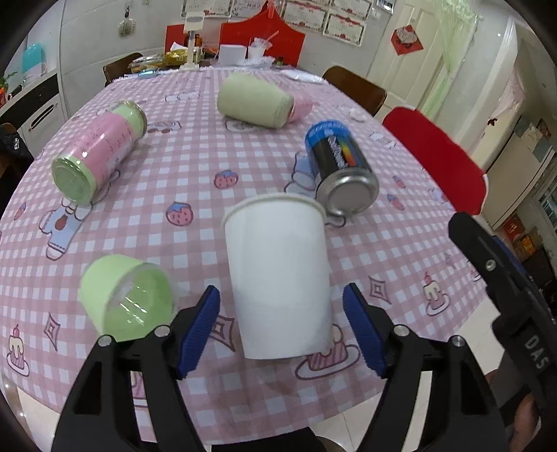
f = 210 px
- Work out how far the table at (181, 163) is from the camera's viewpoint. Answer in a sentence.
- The table at (181, 163) is at a depth of 22.6 cm.
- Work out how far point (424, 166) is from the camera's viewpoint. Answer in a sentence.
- Point (424, 166) is at a depth of 54.1 cm.
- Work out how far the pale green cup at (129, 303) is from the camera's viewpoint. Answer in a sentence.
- The pale green cup at (129, 303) is at a depth of 10.3 cm.
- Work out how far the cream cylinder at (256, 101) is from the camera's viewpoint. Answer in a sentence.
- The cream cylinder at (256, 101) is at a depth of 26.8 cm.
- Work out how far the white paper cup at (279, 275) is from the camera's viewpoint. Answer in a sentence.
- The white paper cup at (279, 275) is at a depth of 11.0 cm.
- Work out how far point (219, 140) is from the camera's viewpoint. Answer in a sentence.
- Point (219, 140) is at a depth of 26.9 cm.
